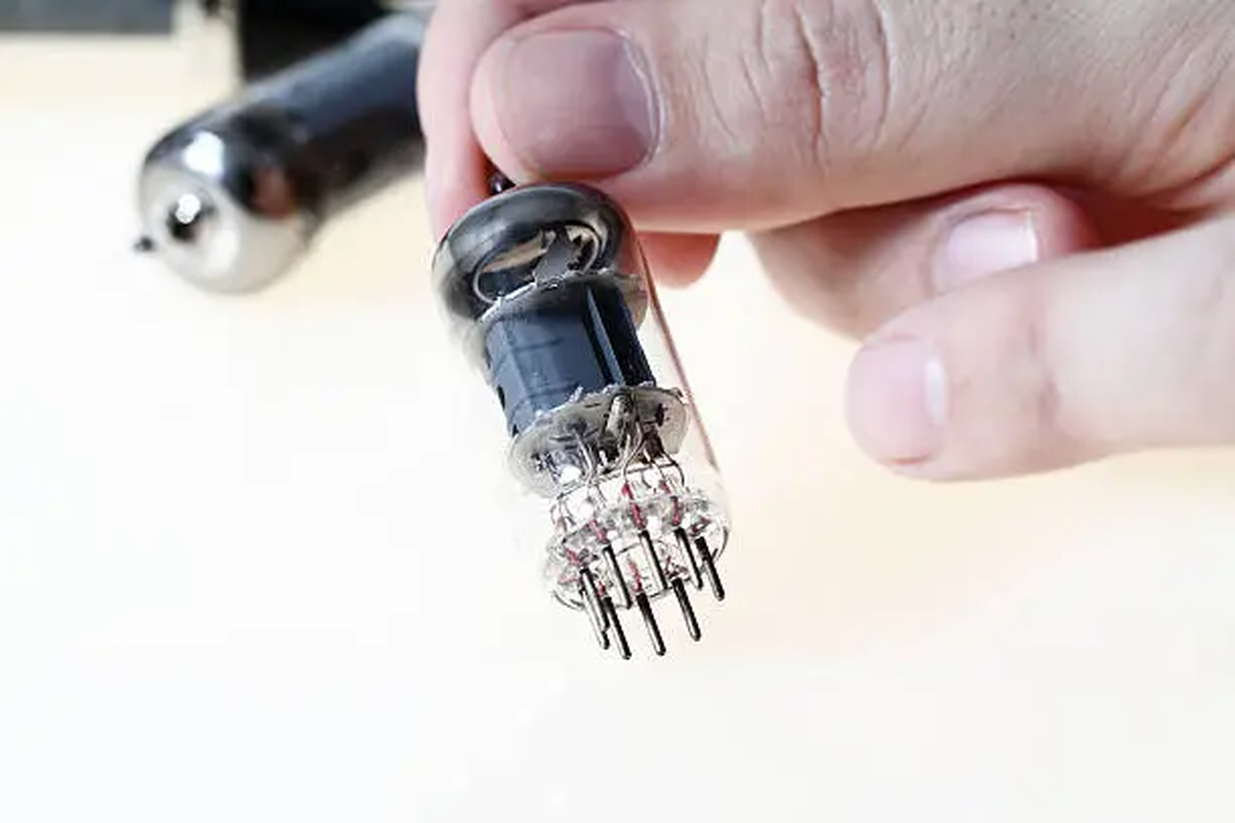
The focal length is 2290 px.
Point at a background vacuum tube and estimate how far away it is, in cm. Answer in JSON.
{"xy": [283, 160], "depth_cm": 29.6}
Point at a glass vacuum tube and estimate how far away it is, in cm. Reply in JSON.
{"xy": [588, 400], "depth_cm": 22.1}
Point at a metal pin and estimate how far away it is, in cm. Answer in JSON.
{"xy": [594, 608], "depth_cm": 22.7}
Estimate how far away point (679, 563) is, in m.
0.228
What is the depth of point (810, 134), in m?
0.241
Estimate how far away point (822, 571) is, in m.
0.267
